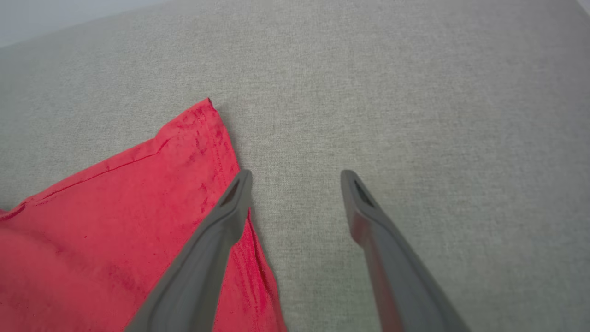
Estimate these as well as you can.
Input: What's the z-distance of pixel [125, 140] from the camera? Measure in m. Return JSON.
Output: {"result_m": 0.203}
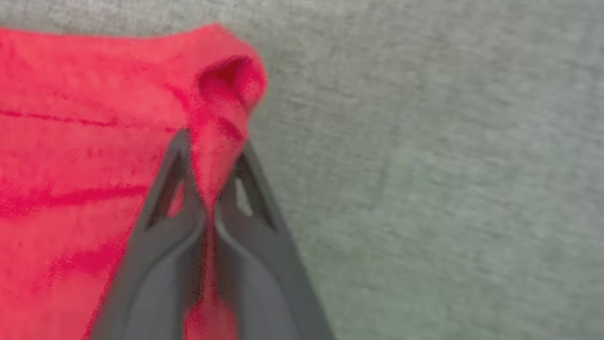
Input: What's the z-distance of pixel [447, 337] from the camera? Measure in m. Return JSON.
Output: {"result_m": 0.125}
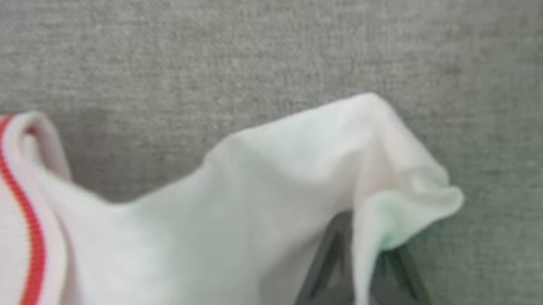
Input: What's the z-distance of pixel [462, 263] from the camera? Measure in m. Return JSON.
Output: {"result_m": 0.087}
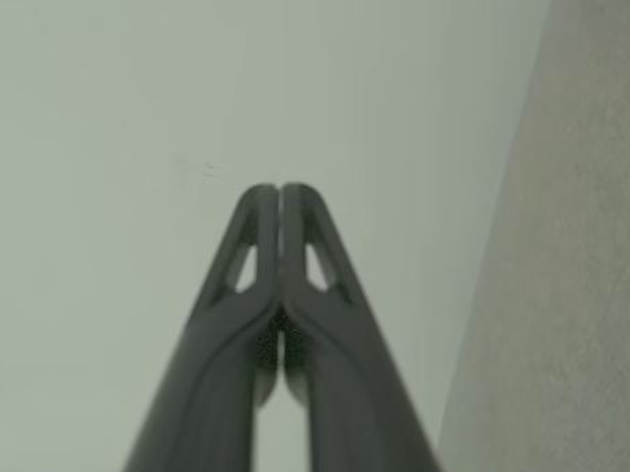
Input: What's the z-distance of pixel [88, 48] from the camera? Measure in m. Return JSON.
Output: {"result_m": 0.592}
